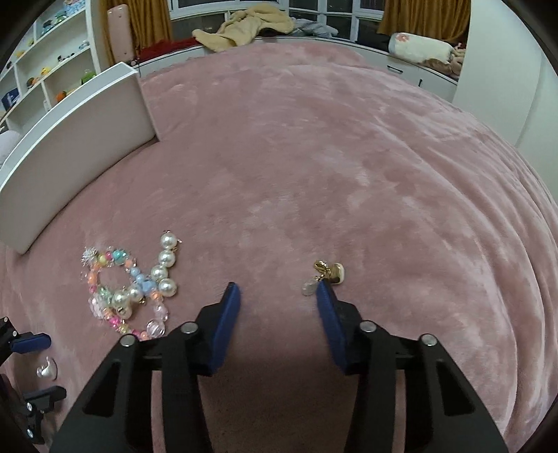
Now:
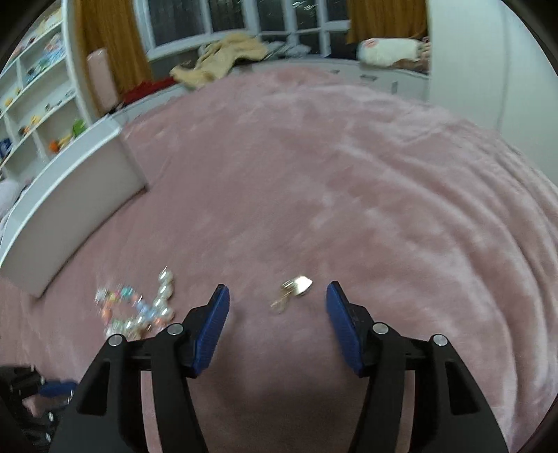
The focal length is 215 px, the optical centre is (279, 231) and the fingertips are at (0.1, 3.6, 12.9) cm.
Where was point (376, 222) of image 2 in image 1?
[413, 213]
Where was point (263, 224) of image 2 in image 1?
[291, 195]
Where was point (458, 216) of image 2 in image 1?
[485, 224]
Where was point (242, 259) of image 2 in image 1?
[264, 231]
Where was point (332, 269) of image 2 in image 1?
[367, 259]
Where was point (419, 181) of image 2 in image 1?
[451, 180]
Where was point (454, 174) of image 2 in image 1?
[482, 180]
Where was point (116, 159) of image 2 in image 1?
[128, 101]
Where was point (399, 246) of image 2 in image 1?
[435, 244]
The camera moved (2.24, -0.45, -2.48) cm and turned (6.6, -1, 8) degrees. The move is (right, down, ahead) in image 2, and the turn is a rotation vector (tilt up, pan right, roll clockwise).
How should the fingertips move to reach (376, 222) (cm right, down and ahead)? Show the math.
Same point in image 1: (413, 213)
Lens distortion: too large to triangulate
Depth: about 16.7 cm
Right of the camera: about 8.2 cm
Down from the camera: about -0.8 cm
From the fingertips = (right, down, depth) - fingertips = (8.2, -0.8, 16.7) - (0.1, 3.6, 12.9) = (8.1, -4.4, 3.8) cm
Between the fingers? no
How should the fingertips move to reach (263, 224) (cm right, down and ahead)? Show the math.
Same point in image 1: (291, 195)
Lens distortion: small
With the camera's turn undone = (291, 195) rotated by (-6.6, 1, -8) degrees = (291, 218)
Shift in x = 291 - 263 = 28 px
Pixels from centre = 291 - 279 = 12 px
Depth = (focal length * move right - pixels from centre * move ahead) / shift = (215 * 2.24 - 12 * (-2.48)) / 28 = (481.6 - (-29.76)) / 28 = 511.36 / 28 = 18.3 cm
Right of the camera = (x - centre x) * depth / focal length = (263 - 279) * 18.3 / 215 = -1.4 cm
Down from the camera = (y - centre y) * depth / focal length = (224 - 231) * 18.3 / 215 = -0.6 cm
From the fingertips = (right, down, depth) - fingertips = (-1.4, -0.6, 18.3) - (0.1, 3.6, 12.9) = (-1.5, -4.2, 5.4) cm
Between the fingers? no
